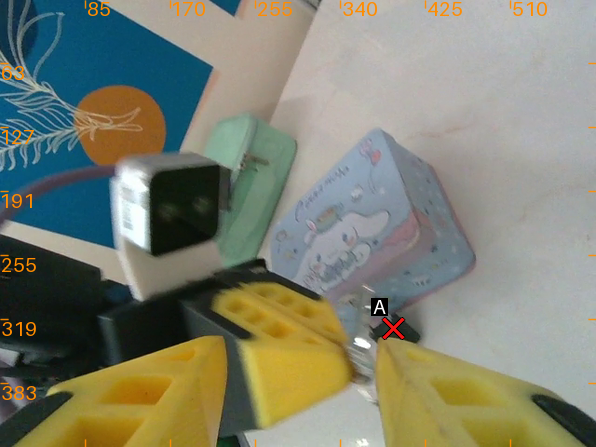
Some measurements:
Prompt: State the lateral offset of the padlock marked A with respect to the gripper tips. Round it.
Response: 0.08 meters right

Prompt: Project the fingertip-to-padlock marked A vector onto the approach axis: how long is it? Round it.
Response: 0.16 meters

